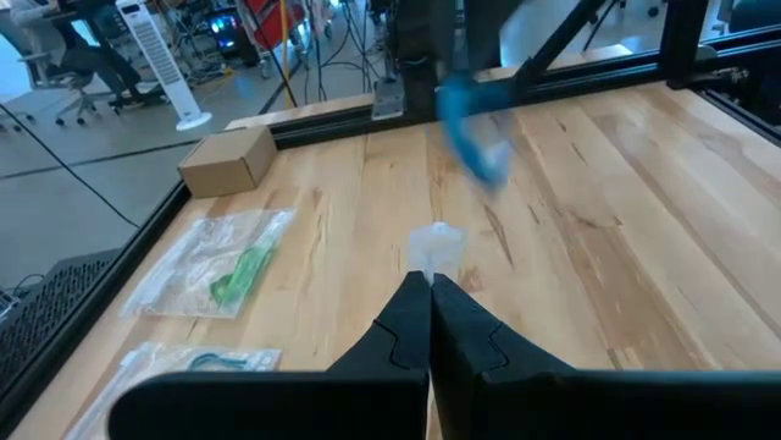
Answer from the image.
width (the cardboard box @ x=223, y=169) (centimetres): 14
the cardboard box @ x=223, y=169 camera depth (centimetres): 55
